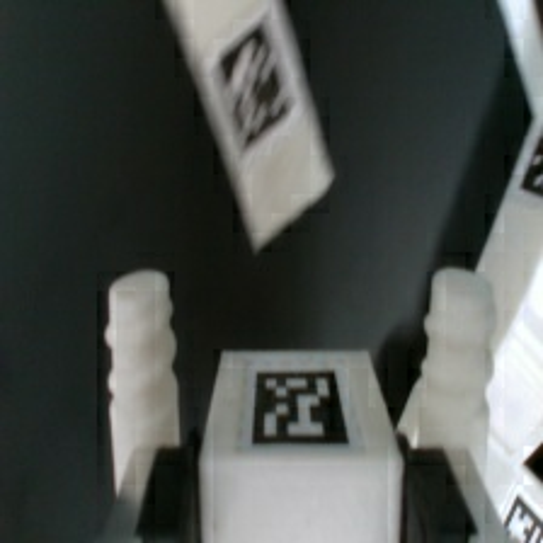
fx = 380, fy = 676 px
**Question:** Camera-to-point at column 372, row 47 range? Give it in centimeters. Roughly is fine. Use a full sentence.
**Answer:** The picture puts the point at column 372, row 47 at a depth of 16 cm.

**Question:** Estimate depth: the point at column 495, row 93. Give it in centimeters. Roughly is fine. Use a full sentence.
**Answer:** Relative to the camera, the point at column 495, row 93 sits at a depth of 17 cm.

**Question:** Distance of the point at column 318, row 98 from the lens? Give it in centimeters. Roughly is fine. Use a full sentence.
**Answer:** The point at column 318, row 98 sits 16 cm from the camera.

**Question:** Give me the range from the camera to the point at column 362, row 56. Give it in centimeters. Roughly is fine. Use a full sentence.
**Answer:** The point at column 362, row 56 is at a depth of 16 cm.

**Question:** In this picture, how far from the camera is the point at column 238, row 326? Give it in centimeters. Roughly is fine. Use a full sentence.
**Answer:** The depth at the point at column 238, row 326 is 17 cm.

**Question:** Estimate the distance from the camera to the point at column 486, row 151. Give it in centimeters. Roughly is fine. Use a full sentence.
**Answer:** The point at column 486, row 151 lies at roughly 17 cm from the camera.

